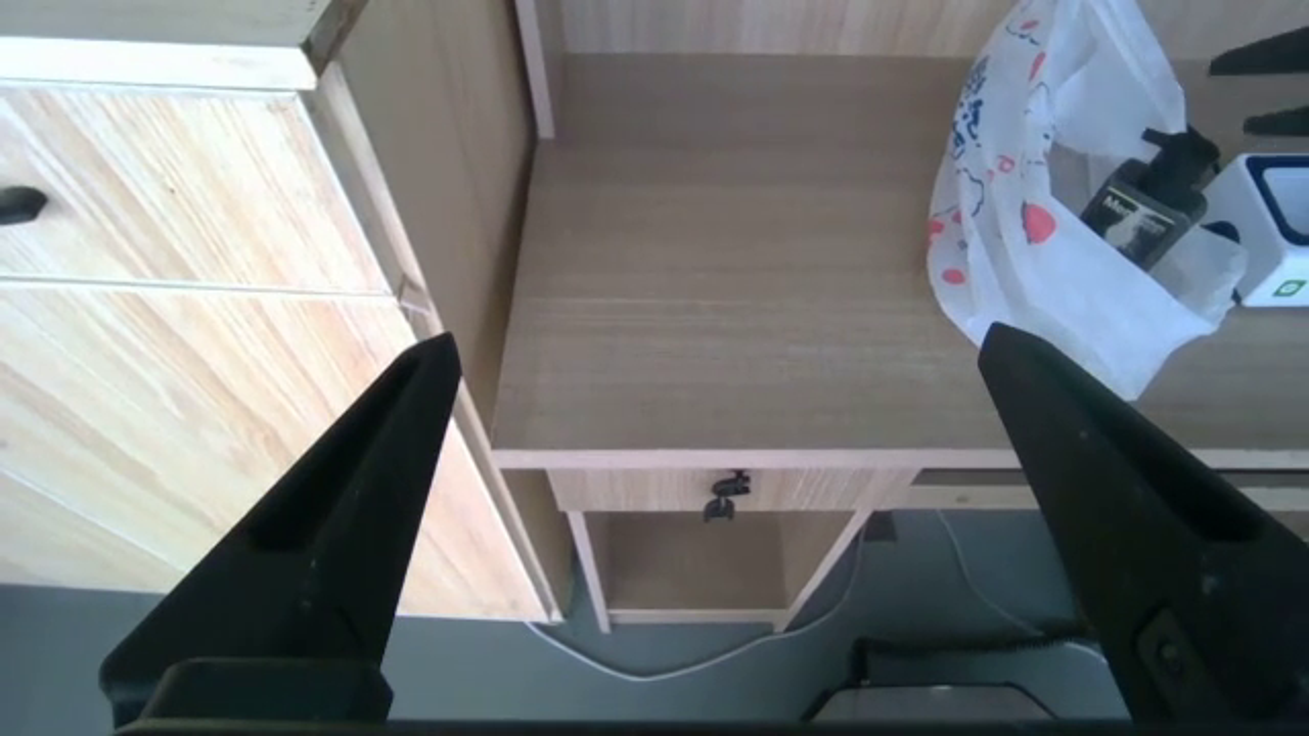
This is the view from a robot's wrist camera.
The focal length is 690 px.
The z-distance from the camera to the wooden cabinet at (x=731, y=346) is 495mm.
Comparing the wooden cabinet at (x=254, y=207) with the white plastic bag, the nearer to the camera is the wooden cabinet.
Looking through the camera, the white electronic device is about 501mm away.
